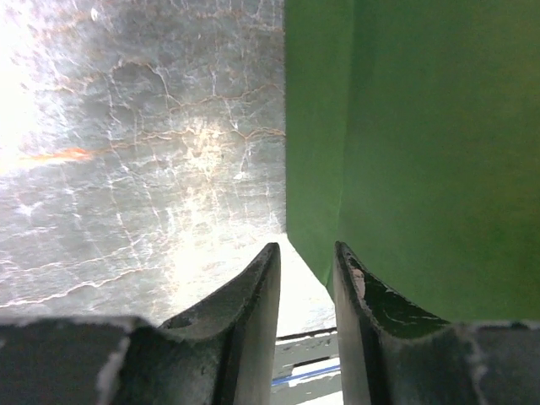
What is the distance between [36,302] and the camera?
0.224 metres

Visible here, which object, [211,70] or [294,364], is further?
[294,364]

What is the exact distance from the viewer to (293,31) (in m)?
0.185

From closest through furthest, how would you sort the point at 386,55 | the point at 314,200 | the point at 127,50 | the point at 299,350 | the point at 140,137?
the point at 386,55
the point at 127,50
the point at 140,137
the point at 314,200
the point at 299,350

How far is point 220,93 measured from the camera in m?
0.196

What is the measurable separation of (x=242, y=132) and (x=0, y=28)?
0.362ft

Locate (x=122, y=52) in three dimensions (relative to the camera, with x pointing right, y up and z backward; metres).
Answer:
(-0.065, 0.067, -0.171)

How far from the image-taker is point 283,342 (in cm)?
34.4

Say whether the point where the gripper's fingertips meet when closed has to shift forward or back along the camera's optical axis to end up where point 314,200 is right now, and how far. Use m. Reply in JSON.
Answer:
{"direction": "forward", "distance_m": 0.067}

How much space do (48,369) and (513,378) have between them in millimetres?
39

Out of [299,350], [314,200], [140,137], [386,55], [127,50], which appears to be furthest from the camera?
[299,350]

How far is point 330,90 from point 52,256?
6.81 inches

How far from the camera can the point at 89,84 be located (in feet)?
0.568

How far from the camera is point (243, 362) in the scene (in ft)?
0.212

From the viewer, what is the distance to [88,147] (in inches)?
7.38

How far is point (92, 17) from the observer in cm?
16.0

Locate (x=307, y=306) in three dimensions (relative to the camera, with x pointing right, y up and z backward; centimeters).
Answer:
(3.5, -9.4, -32.8)

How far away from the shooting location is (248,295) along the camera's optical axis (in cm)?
9.1

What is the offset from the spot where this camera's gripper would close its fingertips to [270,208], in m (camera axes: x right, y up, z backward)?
(-0.014, 0.015, -0.102)

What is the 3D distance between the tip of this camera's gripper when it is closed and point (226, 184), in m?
0.094

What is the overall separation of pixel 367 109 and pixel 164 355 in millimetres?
135

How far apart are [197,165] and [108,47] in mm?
72

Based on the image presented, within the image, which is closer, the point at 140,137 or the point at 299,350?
the point at 140,137

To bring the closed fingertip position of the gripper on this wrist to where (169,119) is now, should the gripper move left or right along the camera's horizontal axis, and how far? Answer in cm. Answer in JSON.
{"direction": "left", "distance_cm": 6.6}

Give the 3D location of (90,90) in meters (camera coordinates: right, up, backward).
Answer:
(-0.081, 0.051, -0.175)

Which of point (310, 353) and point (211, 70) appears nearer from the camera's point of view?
point (211, 70)

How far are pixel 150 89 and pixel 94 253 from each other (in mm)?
101
